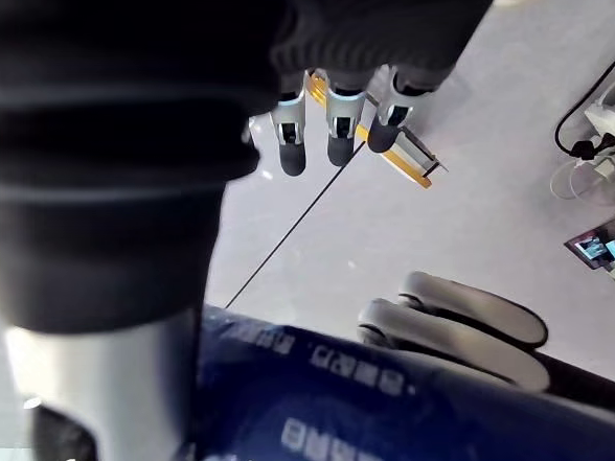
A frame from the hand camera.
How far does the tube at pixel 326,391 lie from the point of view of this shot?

Approx. 96 mm

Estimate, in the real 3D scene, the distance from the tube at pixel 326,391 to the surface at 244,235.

Approx. 686 mm

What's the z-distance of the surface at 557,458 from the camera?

Approx. 82 mm

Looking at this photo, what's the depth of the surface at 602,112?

Approx. 615 mm

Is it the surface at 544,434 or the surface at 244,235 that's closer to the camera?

The surface at 544,434

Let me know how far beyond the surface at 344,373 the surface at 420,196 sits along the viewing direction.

Approx. 621 mm

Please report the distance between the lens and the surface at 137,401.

Approx. 69 mm

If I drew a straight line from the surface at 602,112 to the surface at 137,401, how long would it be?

Approx. 862 mm

